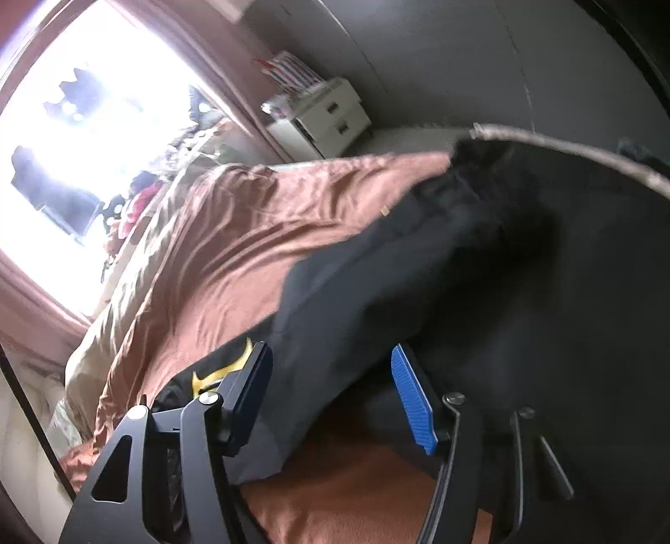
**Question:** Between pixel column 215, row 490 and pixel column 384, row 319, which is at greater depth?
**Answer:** pixel column 384, row 319

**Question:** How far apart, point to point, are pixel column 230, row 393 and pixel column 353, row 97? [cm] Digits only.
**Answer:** 144.7

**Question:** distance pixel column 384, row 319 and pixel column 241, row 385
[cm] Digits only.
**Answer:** 7.3

